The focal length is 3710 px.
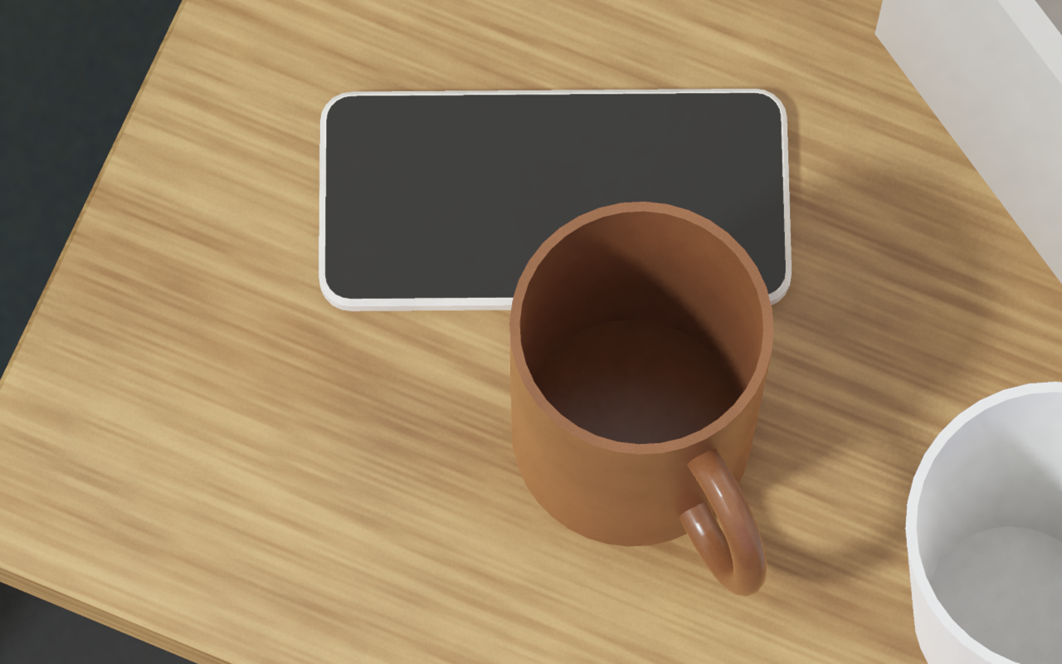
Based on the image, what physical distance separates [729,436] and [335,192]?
0.596 ft

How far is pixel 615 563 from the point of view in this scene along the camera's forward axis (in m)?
1.175

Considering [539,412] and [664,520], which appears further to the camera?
[664,520]

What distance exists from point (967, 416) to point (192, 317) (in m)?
0.268

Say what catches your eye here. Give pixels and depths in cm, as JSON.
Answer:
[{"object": "phone", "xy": [525, 173], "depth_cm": 120.4}]

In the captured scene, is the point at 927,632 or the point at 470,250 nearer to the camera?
the point at 927,632

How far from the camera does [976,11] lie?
1125mm

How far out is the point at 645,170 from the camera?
1.205m

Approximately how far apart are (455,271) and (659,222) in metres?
0.114

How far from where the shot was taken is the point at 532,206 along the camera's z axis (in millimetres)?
1201

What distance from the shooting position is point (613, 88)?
4.008 ft

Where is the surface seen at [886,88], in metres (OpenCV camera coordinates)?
(0.117, -0.080, 1.222)

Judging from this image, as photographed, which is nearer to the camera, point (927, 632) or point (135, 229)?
point (927, 632)

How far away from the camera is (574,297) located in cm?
115.3

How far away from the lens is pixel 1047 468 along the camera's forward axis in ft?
3.701

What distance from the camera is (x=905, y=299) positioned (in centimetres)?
120.0

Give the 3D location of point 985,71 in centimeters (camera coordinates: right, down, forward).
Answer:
(14.1, -8.1, 114.9)
